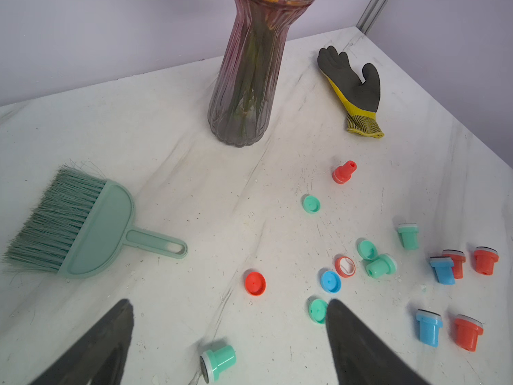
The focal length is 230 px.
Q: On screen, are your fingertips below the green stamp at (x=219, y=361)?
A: Nope
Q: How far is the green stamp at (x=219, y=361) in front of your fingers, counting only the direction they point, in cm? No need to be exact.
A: Roughly 7 centimeters
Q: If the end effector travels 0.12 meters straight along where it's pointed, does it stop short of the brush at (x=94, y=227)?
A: Yep
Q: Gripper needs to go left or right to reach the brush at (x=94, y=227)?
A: Left
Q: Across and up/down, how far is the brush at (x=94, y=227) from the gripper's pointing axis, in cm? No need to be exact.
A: Left: 17 centimeters and down: 9 centimeters
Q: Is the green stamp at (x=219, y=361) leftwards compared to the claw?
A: Yep
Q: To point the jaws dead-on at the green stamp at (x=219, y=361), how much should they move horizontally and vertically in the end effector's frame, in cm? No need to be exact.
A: Left: 1 centimeter and down: 17 centimeters
